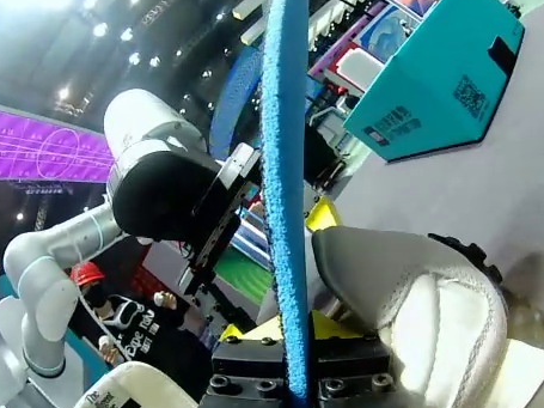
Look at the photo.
The estimated depth of the point at x=245, y=126 from the camera is 7.352 m.
The camera depth at the point at x=446, y=159 is 0.280 m.
From where the picture was taken, the point at x=299, y=395 is about 0.064 m away.
Judging by eye, the point at x=289, y=287 is 0.065 m from the camera.
Between the point at x=381, y=208 and the point at x=238, y=156, the greater distance from the camera belongs to the point at x=381, y=208.
